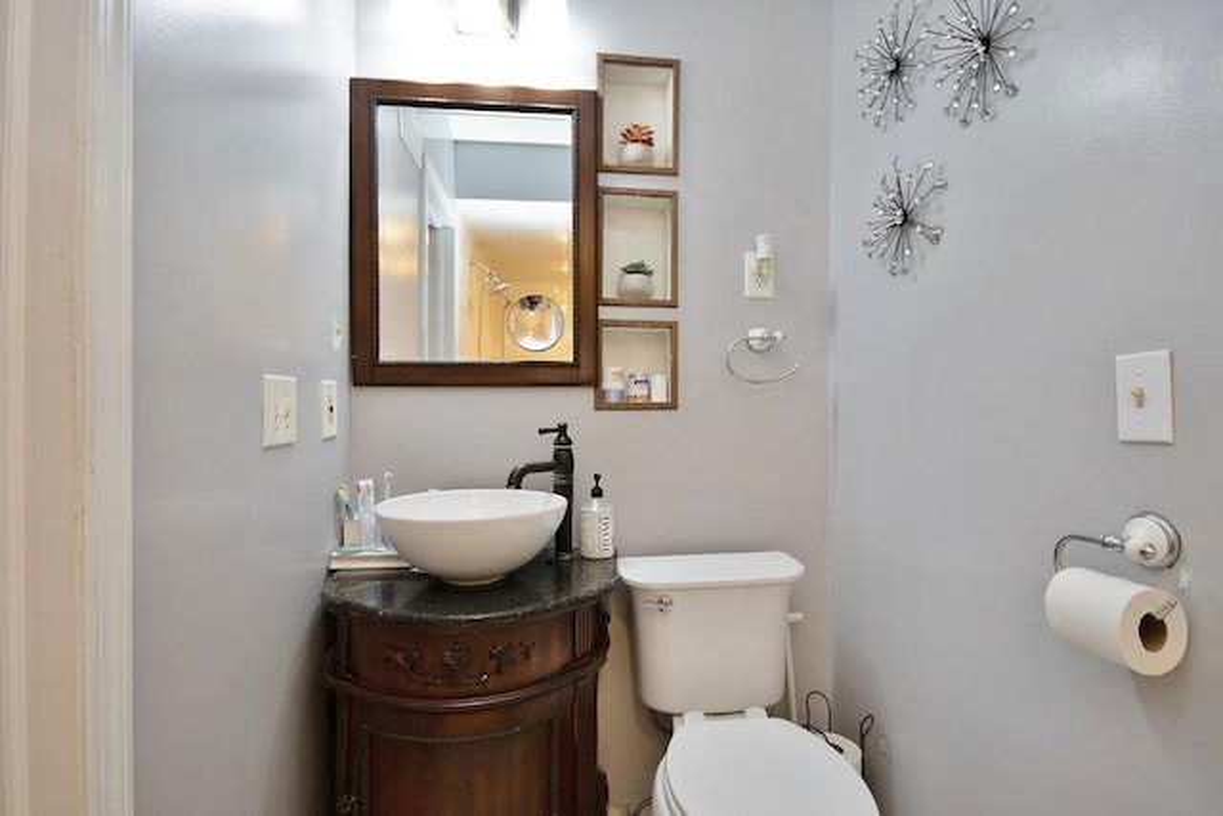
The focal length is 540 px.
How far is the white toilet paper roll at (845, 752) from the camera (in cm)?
135.2
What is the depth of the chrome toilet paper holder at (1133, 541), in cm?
72.8
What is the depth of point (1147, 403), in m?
0.746
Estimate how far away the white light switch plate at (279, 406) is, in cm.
94.9
